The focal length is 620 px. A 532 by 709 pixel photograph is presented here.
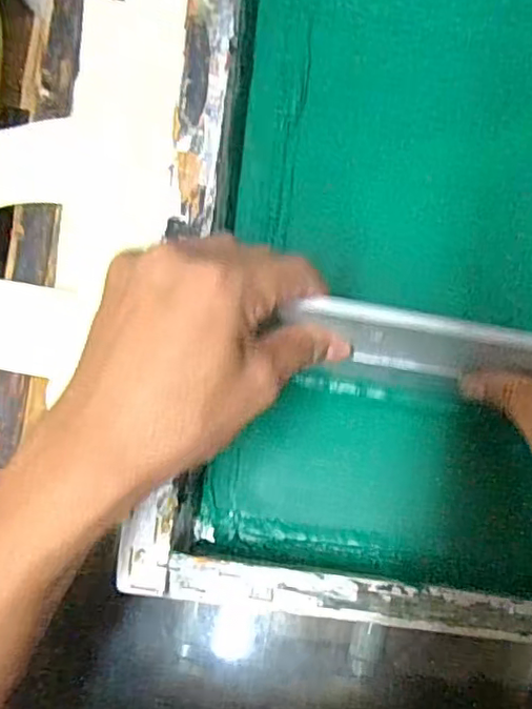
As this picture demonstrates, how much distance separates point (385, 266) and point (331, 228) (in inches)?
1.53

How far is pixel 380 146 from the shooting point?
1.346ft

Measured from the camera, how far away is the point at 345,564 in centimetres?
35.2

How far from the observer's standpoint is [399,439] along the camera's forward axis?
1.171 ft

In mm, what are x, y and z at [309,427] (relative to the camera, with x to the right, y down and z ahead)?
(26, 44, 366)

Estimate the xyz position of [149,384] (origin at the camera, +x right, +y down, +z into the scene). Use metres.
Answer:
(-0.042, 0.014, 0.248)

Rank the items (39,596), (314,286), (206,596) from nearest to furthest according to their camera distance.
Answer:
(39,596), (314,286), (206,596)

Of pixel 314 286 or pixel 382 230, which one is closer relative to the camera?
pixel 314 286

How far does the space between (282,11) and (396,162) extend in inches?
4.12

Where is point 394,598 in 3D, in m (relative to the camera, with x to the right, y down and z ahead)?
(0.069, 0.132, 0.312)

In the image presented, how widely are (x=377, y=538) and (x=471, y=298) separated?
159mm

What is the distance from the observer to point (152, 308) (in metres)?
0.256

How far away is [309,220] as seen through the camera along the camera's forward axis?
0.398 metres

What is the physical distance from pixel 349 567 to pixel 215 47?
0.290m

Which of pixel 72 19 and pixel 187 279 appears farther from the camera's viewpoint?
pixel 72 19

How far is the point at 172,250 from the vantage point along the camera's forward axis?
0.862 ft

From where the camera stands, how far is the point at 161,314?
10.02 inches

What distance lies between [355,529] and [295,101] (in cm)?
25.7

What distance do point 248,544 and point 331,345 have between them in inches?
5.27

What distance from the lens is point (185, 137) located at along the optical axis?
0.370 metres

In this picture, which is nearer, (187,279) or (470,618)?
(187,279)

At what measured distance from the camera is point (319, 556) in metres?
0.355

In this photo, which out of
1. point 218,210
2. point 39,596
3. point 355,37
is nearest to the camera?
point 39,596
